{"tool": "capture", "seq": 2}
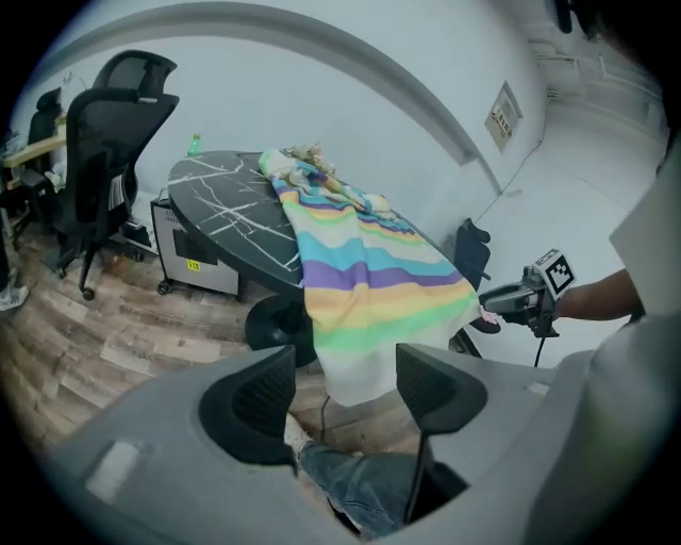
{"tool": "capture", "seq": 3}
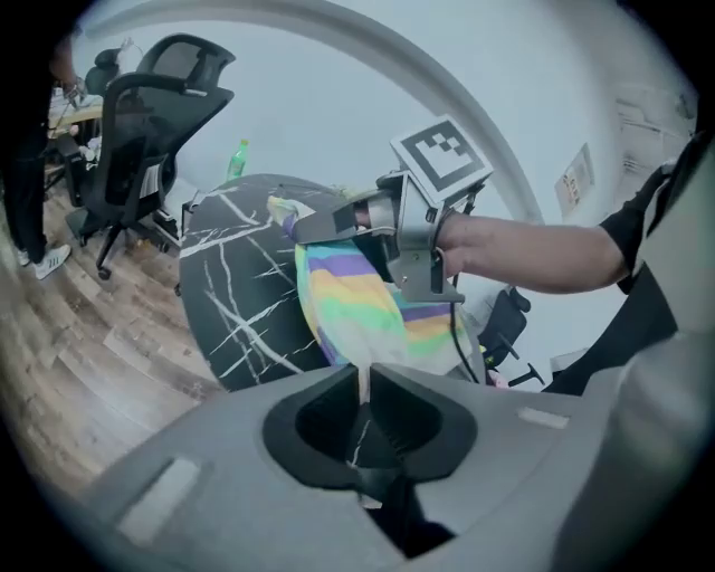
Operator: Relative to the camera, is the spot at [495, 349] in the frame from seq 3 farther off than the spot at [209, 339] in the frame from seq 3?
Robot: Yes
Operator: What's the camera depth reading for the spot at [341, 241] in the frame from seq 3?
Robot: 16 cm
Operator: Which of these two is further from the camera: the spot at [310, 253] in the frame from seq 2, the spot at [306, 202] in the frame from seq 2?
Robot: The spot at [306, 202] in the frame from seq 2
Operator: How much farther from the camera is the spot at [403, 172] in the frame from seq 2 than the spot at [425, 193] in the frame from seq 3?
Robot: 96 cm
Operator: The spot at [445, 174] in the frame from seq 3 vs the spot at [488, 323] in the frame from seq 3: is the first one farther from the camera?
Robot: No
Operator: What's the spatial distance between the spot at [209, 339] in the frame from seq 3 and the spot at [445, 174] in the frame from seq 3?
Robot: 23 cm
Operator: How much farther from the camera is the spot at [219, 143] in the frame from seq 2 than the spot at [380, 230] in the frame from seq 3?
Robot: 50 cm
